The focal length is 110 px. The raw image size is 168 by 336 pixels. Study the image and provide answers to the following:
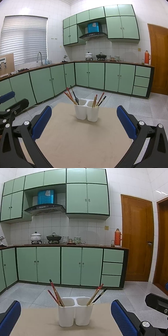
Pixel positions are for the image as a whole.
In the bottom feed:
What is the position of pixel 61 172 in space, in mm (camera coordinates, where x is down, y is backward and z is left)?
(-1635, -1830, 372)

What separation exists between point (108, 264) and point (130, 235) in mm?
1008

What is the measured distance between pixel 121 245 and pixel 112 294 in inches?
43.12

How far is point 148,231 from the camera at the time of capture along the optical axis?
238.2 cm

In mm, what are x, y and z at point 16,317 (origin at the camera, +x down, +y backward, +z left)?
(67, -87, 70)

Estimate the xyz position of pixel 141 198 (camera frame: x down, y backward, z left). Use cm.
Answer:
(-134.3, -229.2, -146.8)

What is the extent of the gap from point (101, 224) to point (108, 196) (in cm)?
66.9

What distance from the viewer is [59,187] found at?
78.61 inches

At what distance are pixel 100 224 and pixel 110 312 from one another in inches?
81.88

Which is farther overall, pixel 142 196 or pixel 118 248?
pixel 142 196

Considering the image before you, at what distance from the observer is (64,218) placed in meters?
2.386

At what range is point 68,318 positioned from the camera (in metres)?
0.407

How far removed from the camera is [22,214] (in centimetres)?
195.3

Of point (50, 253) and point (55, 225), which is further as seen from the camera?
point (55, 225)

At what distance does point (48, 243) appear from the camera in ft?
7.219

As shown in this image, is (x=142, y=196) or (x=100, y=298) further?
(x=142, y=196)

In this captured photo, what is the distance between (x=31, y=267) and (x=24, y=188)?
67.13 inches

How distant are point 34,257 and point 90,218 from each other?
1376 mm

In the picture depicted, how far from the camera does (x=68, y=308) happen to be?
39.5cm

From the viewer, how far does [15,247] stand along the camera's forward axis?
6.286ft

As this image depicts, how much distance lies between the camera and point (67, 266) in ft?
6.407

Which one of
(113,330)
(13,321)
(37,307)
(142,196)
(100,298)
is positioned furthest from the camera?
(142,196)

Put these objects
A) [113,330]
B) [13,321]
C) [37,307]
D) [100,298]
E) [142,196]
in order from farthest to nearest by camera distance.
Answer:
[142,196] > [100,298] > [37,307] > [113,330] > [13,321]
